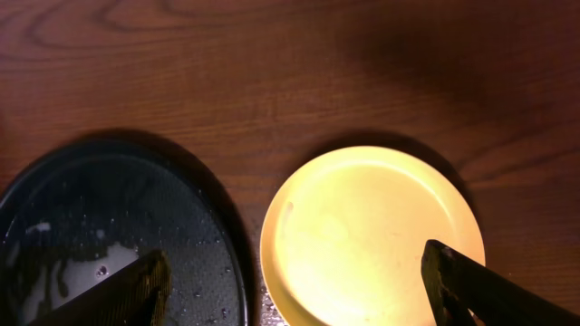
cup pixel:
Not in frame
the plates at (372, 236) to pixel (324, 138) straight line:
105 millimetres
